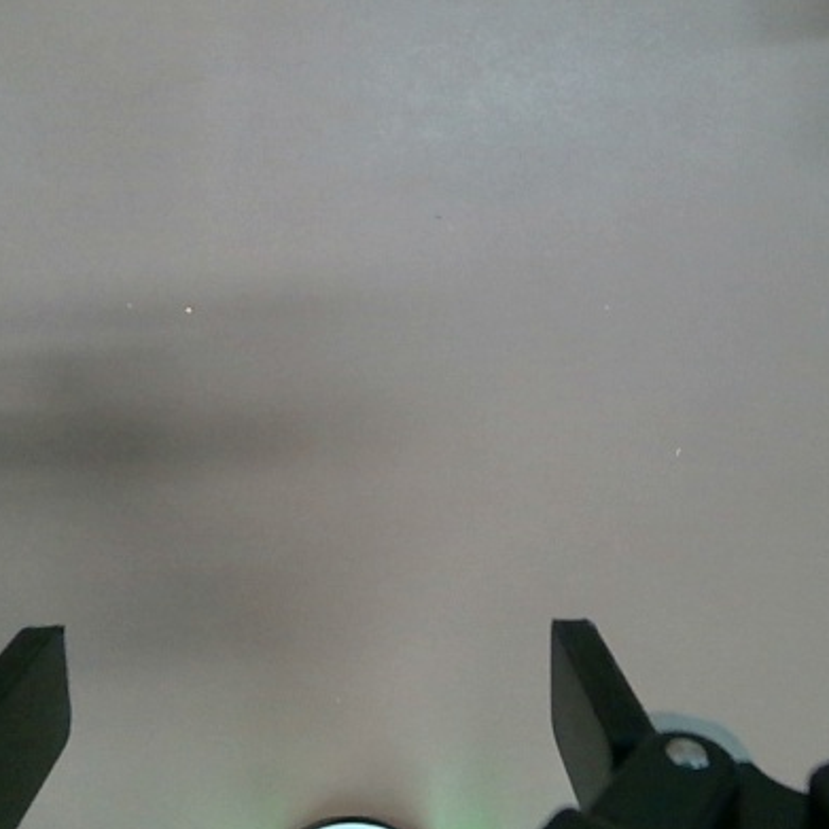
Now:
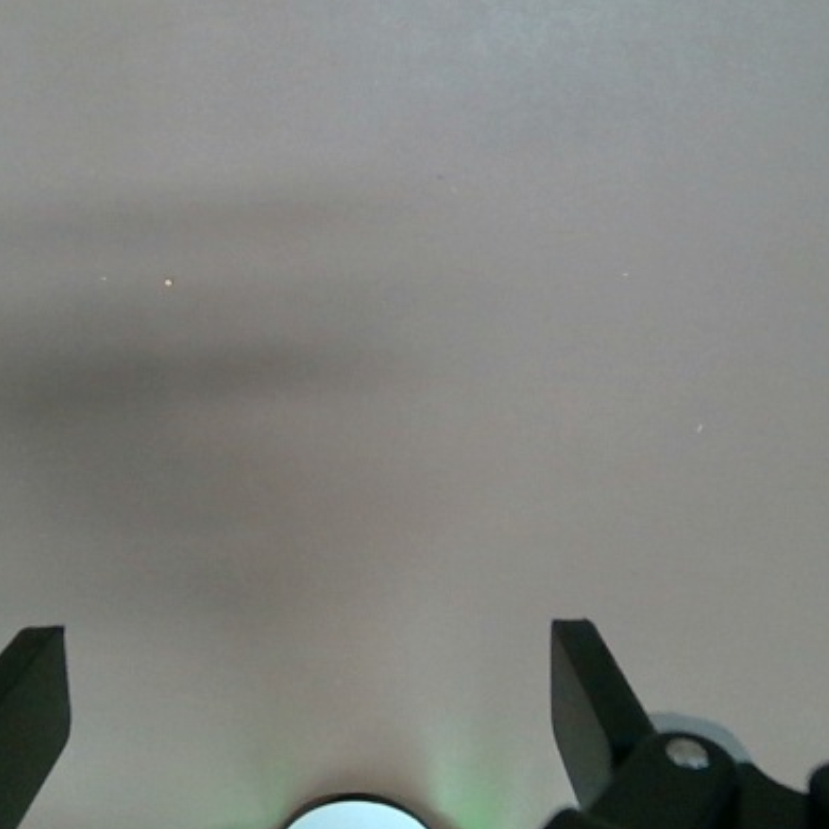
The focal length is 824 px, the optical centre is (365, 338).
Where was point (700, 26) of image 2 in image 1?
[669, 86]
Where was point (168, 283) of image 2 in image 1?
[188, 310]
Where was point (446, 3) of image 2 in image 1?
[444, 63]
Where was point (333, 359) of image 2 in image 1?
[338, 383]
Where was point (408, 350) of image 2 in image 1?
[407, 376]
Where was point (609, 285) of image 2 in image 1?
[592, 317]
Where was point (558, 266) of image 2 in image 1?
[545, 299]
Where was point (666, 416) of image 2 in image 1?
[647, 441]
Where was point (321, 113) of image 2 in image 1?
[331, 158]
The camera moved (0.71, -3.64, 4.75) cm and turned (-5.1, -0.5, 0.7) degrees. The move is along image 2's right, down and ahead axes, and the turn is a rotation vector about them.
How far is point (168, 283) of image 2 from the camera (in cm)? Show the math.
Same point in image 1: (188, 310)
Lens distortion: small
Without the rotation = (188, 310) rotated by (5.1, 0.5, -0.7) degrees = (194, 238)
Disparity in y = 238 − 283 = -45 px
Pixels from centre = 238 − 338 = -100 px
Depth = (focal length × move down − pixels from centre × move ahead) ÷ disparity = (824 × (-3.64) − (-100) × 4.75) ÷ (-45) = (-2999.36 − (-475)) ÷ (-45) = -2524.36 ÷ (-45) = 56.1 cm
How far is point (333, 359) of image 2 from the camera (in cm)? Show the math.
Same point in image 1: (338, 383)
Lens distortion: small
Without the rotation = (338, 383) rotated by (5.1, 0.5, -0.7) degrees = (345, 310)
Disparity in y = 310 − 359 = -49 px
Pixels from centre = 310 − 338 = -28 px
Depth = (focal length × move down − pixels from centre × move ahead) ÷ disparity = (824 × (-3.64) − (-28) × 4.75) ÷ (-49) = (-2999.36 − (-133)) ÷ (-49) = -2866.36 ÷ (-49) = 58.5 cm
